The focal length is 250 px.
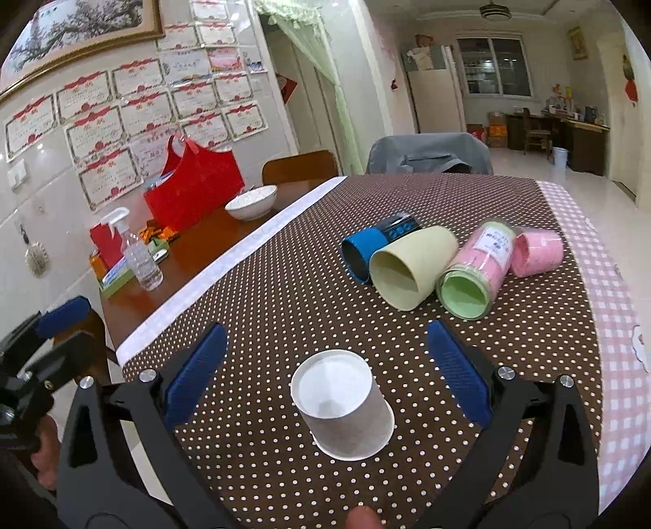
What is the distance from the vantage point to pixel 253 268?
472 mm

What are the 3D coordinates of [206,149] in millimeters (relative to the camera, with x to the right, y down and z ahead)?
(-496, -433, 893)

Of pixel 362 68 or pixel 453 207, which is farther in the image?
pixel 362 68

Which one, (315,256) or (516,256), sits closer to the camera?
(516,256)

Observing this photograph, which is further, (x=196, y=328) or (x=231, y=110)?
(x=231, y=110)

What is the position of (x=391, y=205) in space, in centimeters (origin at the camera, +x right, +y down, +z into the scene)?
(15.0, -11.1, 55.6)

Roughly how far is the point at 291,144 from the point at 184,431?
68.95 inches

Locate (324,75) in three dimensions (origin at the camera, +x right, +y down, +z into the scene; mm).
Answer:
(-12, -1630, 1882)

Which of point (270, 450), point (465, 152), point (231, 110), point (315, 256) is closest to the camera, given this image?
point (270, 450)

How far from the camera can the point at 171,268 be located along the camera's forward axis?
58.9 centimetres

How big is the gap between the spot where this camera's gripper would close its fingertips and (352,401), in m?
0.053

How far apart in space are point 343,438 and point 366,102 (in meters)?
2.543

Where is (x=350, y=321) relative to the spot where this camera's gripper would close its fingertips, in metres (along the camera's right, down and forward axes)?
(0.029, 0.046, 0.173)

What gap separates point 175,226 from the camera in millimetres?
846

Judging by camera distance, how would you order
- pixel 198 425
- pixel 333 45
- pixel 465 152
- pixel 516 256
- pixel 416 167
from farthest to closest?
pixel 333 45 → pixel 416 167 → pixel 465 152 → pixel 516 256 → pixel 198 425

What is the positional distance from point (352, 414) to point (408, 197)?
533mm

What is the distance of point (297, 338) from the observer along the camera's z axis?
0.296m

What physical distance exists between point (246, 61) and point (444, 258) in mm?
1650

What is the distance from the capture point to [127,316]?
43.4cm

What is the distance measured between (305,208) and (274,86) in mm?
1305

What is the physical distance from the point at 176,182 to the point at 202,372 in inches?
37.59

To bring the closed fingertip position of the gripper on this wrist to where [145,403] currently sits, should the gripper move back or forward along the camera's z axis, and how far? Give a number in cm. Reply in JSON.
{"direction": "back", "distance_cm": 7.9}

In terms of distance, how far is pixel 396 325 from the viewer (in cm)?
27.6

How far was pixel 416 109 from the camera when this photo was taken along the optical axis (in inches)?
124.74

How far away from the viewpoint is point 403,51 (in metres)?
2.727

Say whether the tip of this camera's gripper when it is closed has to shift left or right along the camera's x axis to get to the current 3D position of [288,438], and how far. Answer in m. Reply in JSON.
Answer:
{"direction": "left", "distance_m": 0.036}

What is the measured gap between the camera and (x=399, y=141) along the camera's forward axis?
3.034ft
